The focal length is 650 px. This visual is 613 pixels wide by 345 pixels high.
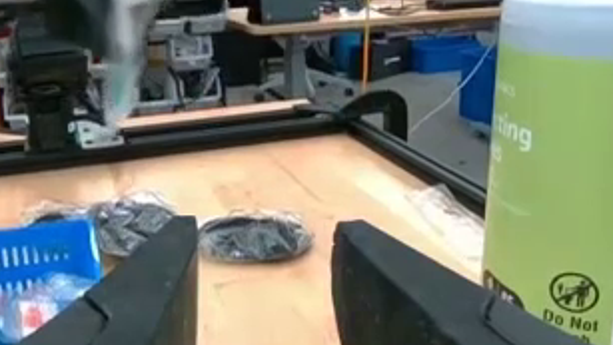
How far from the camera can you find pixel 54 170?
2.229 feet

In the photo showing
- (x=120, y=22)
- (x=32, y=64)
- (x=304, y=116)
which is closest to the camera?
(x=120, y=22)

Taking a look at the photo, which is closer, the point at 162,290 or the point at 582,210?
the point at 162,290

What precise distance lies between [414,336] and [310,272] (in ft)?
1.386

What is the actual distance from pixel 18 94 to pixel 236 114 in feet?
0.895

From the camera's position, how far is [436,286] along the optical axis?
8.3 cm

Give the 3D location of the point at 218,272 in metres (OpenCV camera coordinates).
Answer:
(-0.067, 0.075, 0.492)

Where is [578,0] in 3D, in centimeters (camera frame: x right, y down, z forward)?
(12.8, -8.3, 33.3)

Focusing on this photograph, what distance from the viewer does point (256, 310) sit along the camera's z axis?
449 mm

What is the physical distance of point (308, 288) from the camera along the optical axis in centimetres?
47.6

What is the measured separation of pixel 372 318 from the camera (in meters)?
0.091

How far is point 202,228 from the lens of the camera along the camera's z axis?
54.0 centimetres

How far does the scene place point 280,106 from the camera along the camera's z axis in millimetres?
854

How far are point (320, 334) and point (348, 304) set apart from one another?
339 millimetres

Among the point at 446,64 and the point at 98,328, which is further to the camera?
the point at 446,64

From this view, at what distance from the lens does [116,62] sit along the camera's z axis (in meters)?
0.343

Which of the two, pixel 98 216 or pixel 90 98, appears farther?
pixel 90 98

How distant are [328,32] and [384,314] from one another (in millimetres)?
1983

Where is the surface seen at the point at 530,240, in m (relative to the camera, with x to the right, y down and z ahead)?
(0.118, 0.036, 0.378)

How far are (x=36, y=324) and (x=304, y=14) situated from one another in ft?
5.856

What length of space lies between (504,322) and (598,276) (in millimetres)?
320

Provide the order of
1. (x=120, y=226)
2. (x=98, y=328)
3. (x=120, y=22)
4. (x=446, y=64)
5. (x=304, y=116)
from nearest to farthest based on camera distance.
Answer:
(x=98, y=328)
(x=120, y=22)
(x=120, y=226)
(x=304, y=116)
(x=446, y=64)

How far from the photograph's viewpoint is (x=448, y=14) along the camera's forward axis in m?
2.128
